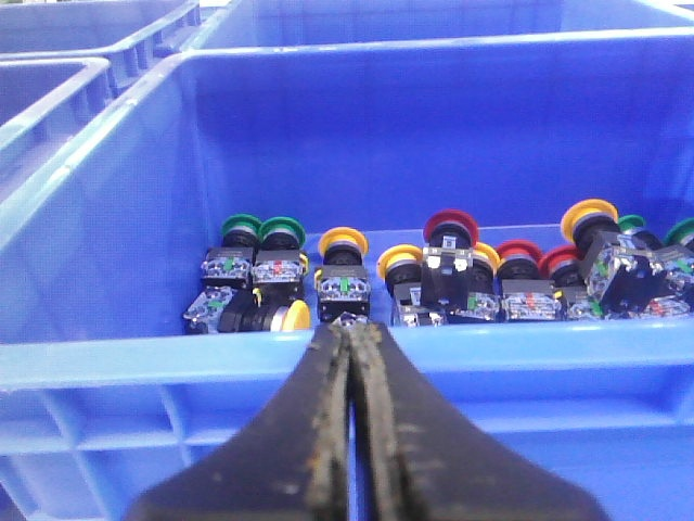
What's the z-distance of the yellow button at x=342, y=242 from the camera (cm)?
40.9

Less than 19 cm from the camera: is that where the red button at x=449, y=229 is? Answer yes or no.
no

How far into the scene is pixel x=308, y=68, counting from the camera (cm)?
40.0

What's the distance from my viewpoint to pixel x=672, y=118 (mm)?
423

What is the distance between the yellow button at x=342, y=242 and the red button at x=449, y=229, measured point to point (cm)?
8.5

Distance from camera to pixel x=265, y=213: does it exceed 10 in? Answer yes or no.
yes

